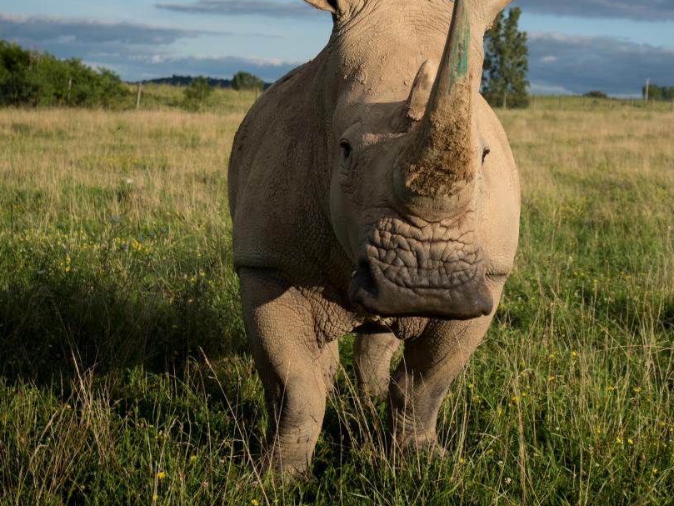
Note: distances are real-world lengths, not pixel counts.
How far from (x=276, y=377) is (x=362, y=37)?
5.04 feet

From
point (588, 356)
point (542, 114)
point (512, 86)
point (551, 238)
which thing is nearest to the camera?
point (588, 356)

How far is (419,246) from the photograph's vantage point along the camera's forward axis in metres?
2.27

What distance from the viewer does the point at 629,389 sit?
434 centimetres

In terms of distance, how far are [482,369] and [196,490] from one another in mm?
2022

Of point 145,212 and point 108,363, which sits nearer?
point 108,363

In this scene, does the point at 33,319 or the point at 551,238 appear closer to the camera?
the point at 33,319

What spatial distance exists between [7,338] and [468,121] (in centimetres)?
415

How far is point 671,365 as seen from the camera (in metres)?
4.85

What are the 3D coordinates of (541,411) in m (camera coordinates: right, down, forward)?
(1.16, 0.90, 4.05)

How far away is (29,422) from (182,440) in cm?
73

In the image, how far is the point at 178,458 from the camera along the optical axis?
11.7 feet

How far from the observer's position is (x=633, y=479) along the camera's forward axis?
10.9ft

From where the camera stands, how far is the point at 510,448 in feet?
11.9

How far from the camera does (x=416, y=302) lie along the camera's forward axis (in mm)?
2256

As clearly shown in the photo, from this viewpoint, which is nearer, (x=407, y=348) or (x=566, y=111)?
(x=407, y=348)

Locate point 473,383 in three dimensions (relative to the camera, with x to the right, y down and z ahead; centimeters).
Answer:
(84, 79, 443)

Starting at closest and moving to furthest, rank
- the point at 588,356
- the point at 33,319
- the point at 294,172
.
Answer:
the point at 294,172 < the point at 588,356 < the point at 33,319

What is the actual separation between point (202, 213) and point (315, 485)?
5703mm

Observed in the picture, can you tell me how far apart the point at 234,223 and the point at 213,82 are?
43.6 metres

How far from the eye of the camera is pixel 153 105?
3587 cm

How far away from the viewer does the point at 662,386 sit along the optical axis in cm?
405

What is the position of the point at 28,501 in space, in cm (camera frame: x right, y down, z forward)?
(-127, 103, 331)
